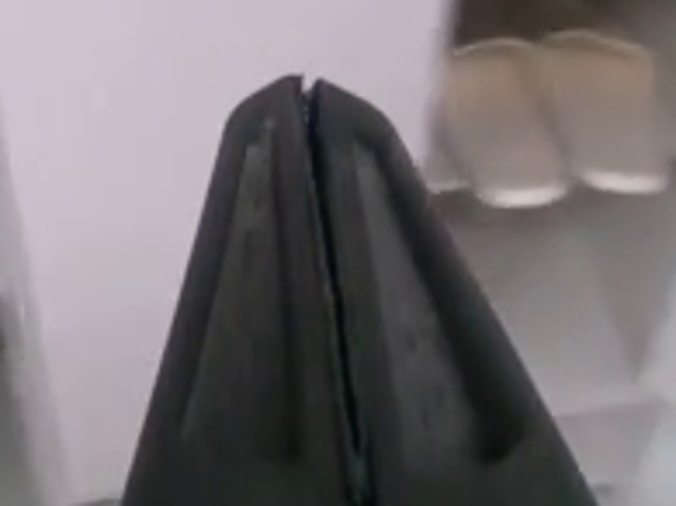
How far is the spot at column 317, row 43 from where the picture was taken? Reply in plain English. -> The spot at column 317, row 43 has a depth from the camera of 56.1 cm.
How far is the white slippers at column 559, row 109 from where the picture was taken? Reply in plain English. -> The white slippers at column 559, row 109 has a depth from the camera of 77.8 cm.
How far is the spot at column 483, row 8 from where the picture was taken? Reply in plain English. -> The spot at column 483, row 8 has a depth from the camera of 85.5 cm.
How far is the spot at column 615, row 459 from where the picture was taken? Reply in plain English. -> The spot at column 615, row 459 has a depth from the camera of 93.6 cm.
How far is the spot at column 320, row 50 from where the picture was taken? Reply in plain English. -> The spot at column 320, row 50 has a depth from the camera of 56.4 cm.
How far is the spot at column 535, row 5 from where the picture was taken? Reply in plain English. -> The spot at column 535, row 5 has a depth from the camera of 85.9 cm.
